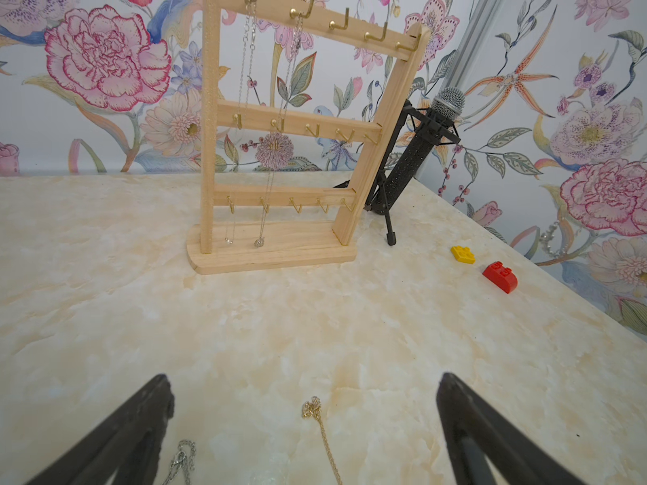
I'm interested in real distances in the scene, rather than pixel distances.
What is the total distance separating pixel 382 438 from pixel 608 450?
0.831 feet

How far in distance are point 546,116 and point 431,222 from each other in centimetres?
32.1

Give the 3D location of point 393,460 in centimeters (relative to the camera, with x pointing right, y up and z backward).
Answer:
(5.9, -17.4, -24.1)

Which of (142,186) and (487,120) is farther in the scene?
(487,120)

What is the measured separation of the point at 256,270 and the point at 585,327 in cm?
52.7

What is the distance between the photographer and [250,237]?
1.270ft

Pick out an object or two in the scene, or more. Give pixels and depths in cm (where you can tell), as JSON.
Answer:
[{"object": "jewelry display stand", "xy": [327, 121]}, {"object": "microphone", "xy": [416, 155], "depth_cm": 50.1}]

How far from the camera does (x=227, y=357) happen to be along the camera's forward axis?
0.26 meters

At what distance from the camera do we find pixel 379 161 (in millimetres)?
364

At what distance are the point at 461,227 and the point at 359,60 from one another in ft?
1.34

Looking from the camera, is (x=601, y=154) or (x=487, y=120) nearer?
(x=601, y=154)

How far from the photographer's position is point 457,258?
515 millimetres

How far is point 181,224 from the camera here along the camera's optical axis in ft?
1.26

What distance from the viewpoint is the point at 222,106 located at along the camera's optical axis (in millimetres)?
259

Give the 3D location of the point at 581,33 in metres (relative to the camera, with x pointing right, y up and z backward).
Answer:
(0.496, 0.378, -0.549)

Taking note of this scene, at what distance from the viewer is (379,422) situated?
0.26m

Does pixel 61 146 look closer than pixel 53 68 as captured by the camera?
No

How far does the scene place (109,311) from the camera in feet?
0.86
